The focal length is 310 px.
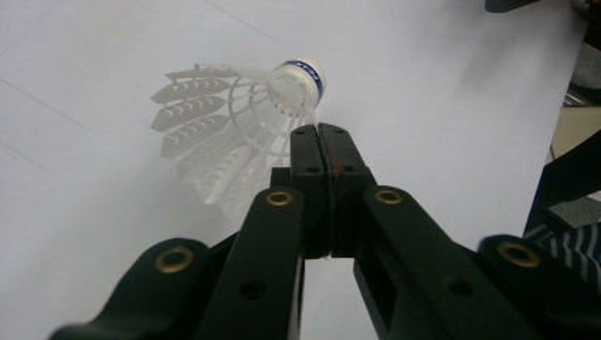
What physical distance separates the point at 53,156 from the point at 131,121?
1.82 inches

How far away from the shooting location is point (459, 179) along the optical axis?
0.679ft

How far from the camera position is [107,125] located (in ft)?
0.608

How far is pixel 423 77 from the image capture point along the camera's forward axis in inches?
8.90

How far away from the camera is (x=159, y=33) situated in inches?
8.16

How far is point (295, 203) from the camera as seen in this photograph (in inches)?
3.07

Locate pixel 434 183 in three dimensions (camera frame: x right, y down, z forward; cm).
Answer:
(8.8, 0.9, 20.4)

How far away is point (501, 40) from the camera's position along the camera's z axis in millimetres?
246

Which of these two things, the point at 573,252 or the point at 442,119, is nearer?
the point at 442,119

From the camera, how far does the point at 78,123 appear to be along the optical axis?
0.183 metres

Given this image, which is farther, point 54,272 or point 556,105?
point 556,105

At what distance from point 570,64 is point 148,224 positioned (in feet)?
1.098

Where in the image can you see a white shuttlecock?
[234,128]

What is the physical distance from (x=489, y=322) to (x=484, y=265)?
0.018 meters

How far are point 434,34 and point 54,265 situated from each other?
11.48 inches

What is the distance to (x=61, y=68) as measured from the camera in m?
0.191

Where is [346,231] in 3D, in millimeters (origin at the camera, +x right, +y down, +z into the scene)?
(13, 18, 89)

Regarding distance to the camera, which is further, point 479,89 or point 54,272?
point 479,89
